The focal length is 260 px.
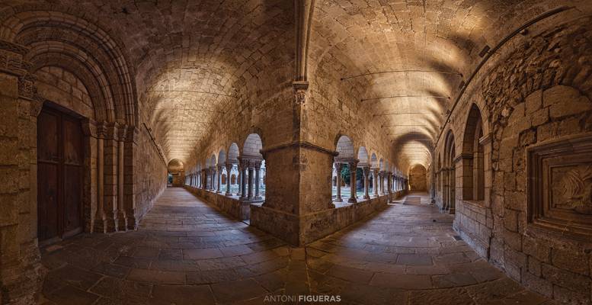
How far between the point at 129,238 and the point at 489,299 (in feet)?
16.8

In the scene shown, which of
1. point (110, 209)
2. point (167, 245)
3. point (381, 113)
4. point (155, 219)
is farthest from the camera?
point (381, 113)

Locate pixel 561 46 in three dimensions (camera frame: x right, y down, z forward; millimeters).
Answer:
(2771, -1108, 2721)

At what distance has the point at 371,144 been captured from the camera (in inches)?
389

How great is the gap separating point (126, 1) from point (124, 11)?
217 mm

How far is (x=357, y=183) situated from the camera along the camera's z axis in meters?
22.8

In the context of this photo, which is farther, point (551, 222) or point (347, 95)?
point (347, 95)

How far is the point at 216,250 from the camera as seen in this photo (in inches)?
157

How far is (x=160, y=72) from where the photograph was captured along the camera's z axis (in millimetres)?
6020

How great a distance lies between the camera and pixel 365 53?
544 centimetres

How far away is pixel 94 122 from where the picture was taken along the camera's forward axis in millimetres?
4816

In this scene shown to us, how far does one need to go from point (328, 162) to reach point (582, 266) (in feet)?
13.2

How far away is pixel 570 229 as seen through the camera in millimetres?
2592

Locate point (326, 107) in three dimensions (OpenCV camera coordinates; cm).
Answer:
(67, -100, 575)

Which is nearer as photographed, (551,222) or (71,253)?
(551,222)

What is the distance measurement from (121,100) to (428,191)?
81.9 ft

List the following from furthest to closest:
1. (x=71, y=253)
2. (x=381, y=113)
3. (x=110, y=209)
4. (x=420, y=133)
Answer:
1. (x=420, y=133)
2. (x=381, y=113)
3. (x=110, y=209)
4. (x=71, y=253)

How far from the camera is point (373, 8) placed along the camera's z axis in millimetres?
4066

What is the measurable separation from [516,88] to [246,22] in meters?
4.03

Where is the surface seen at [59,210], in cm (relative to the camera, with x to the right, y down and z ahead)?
(-369, 91, 406)

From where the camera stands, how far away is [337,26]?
14.9 feet

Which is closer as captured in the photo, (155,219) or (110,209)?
(110,209)

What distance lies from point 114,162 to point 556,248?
666cm
